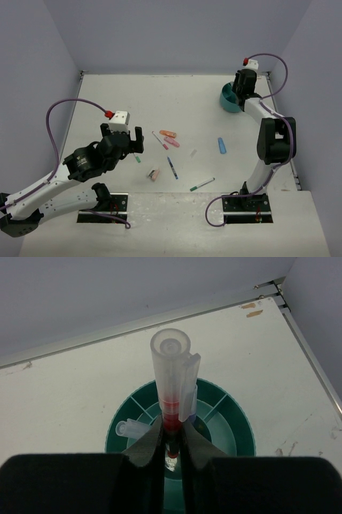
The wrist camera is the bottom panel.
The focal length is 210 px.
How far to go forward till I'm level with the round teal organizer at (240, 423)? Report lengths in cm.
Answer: ~2.8 cm
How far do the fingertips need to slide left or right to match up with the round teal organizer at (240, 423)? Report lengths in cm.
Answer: 6.8 cm to the right
